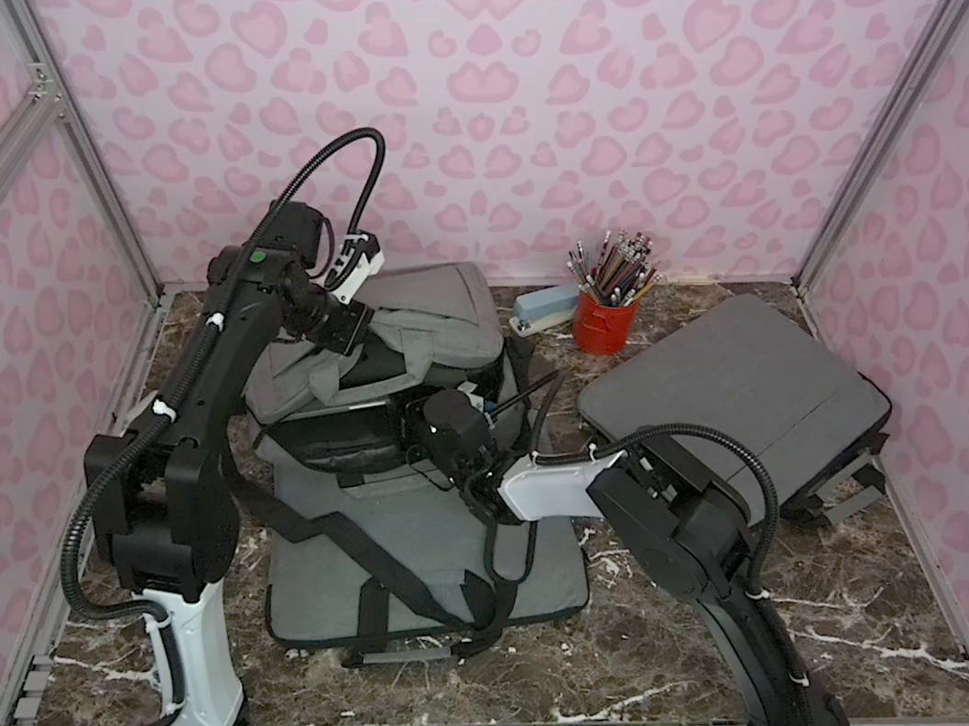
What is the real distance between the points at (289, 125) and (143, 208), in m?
0.31
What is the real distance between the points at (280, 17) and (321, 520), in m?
0.67
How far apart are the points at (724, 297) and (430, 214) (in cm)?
53.9
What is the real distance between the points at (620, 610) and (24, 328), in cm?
87.2
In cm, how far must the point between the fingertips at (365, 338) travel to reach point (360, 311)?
11.0
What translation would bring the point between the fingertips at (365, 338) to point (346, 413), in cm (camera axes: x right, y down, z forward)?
-3.6, 10.7, 7.3
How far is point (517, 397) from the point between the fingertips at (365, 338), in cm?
22.3
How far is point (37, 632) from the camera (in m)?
0.90
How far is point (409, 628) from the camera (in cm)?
82.9
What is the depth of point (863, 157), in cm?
105.7
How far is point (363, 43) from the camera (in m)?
0.94
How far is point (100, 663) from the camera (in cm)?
83.7
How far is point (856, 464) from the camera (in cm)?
96.6
